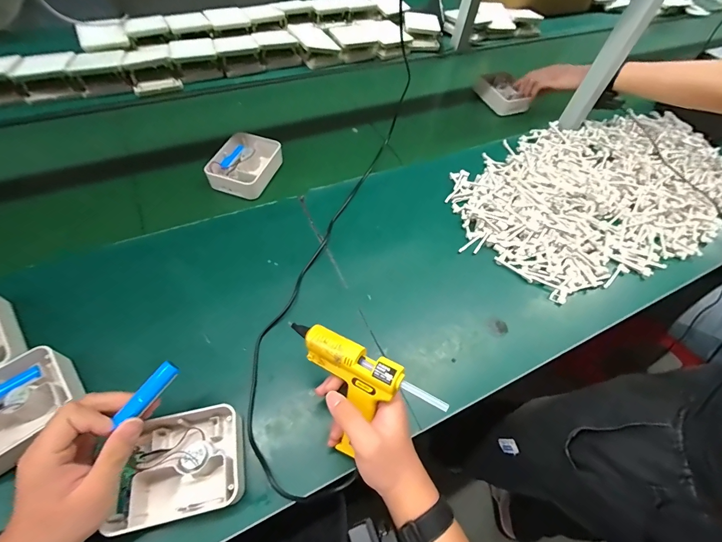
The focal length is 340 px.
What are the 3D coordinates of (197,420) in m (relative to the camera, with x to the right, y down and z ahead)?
(-0.190, 0.173, 0.395)

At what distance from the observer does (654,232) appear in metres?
0.64

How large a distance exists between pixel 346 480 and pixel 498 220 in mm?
477

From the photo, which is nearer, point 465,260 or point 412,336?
point 412,336

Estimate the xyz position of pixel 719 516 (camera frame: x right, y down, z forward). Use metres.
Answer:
(0.324, 0.221, 0.308)

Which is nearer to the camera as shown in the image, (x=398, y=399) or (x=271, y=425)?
(x=398, y=399)

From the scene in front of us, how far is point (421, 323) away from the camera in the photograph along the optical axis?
522 millimetres

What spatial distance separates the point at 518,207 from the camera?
0.62 m

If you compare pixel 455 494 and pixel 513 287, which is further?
pixel 455 494

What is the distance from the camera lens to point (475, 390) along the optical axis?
0.46 metres

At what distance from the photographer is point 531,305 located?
54.8 centimetres

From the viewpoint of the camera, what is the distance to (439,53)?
39.88 inches

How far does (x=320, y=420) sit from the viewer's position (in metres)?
0.44

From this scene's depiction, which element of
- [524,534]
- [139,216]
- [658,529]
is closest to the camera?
[658,529]

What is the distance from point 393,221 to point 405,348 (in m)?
0.23

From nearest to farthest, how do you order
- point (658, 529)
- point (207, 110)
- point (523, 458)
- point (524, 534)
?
point (658, 529) < point (523, 458) < point (207, 110) < point (524, 534)

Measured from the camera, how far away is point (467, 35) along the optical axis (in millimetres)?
1005

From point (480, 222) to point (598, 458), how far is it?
1.246 feet

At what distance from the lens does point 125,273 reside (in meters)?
0.58

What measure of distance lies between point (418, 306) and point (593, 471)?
302 millimetres

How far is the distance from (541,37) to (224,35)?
3.258 feet

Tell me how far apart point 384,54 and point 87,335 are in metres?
0.97

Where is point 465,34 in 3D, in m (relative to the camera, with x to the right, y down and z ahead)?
(0.308, -0.694, 1.001)
